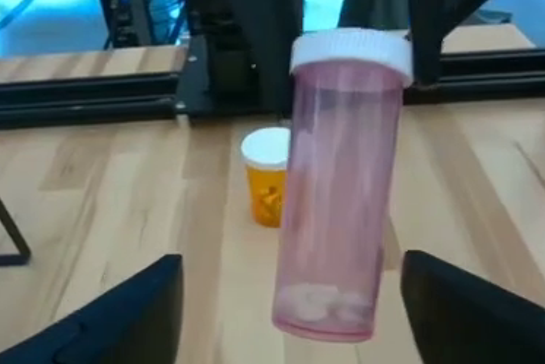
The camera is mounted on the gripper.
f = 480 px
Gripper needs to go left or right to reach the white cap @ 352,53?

Easy: right.

